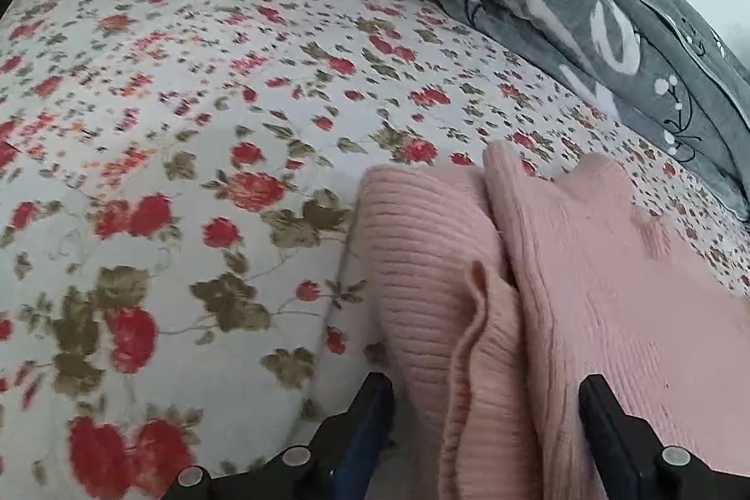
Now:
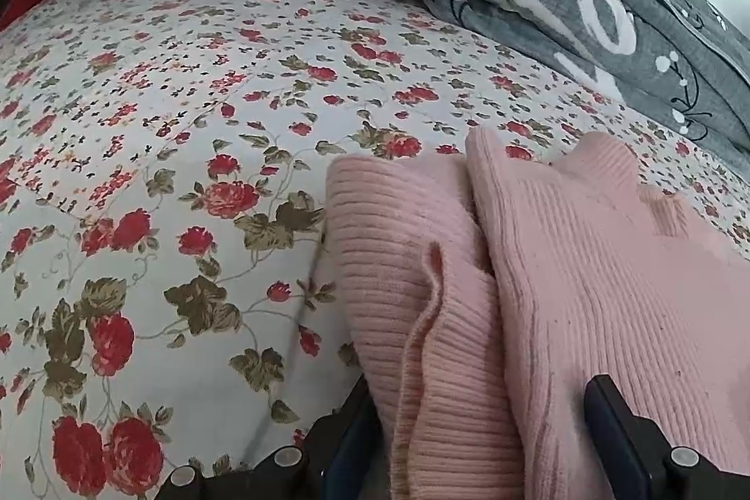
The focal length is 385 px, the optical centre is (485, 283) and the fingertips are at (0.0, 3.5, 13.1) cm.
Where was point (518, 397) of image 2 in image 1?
[538, 405]
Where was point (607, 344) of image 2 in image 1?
[608, 360]
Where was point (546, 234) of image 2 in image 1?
[560, 254]
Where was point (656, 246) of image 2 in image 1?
[646, 269]
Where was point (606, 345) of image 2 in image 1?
[607, 361]
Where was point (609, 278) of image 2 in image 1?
[610, 298]
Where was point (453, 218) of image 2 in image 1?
[485, 235]
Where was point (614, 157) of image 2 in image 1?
[611, 179]
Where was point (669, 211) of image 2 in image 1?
[656, 234]
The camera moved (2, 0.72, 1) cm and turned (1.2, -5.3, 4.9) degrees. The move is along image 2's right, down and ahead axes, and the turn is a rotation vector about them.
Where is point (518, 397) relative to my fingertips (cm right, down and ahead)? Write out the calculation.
In image 1: (538, 405)
Lens distortion: small
Without the rotation = (538, 405) rotated by (-1.2, 5.3, -4.9) degrees = (586, 410)
Parallax in x = 586 - 518 = 68 px
Pixels from centre = 586 - 485 = 101 px
Depth = (focal length · move right - pixels from centre · move ahead) / parallax = (385 · 2 - 101 · 1) / 68 = (770 - 101) / 68 = 669 / 68 = 9.8 cm
Right of the camera = (x - centre x) · depth / focal length = (518 - 485) · 9.8 / 385 = 0.8 cm
Down from the camera = (y - centre y) · depth / focal length = (397 - 283) · 9.8 / 385 = 2.9 cm
Offset = (right, down, depth) - fingertips = (0.8, 2.9, 9.8) - (0.0, 3.5, 13.1) = (0.8, -0.6, -3.3) cm
Between the fingers? maybe
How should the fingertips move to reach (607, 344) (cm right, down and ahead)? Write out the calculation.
In image 1: (608, 360)
Lens distortion: small
Without the rotation = (608, 360) rotated by (-1.2, 5.3, -4.9) degrees = (656, 359)
Parallax in x = 656 - 607 = 49 px
Pixels from centre = 656 - 485 = 171 px
Depth = (focal length · move right - pixels from centre · move ahead) / parallax = (385 · 2 - 171 · 1) / 49 = (770 - 171) / 49 = 599 / 49 = 12.2 cm
Right of the camera = (x - centre x) · depth / focal length = (607 - 485) · 12.2 / 385 = 3.9 cm
Down from the camera = (y - centre y) · depth / focal length = (344 - 283) · 12.2 / 385 = 1.9 cm
Offset = (right, down, depth) - fingertips = (3.9, 1.9, 12.2) - (0.0, 3.5, 13.1) = (3.9, -1.6, -0.9) cm
Between the fingers? maybe
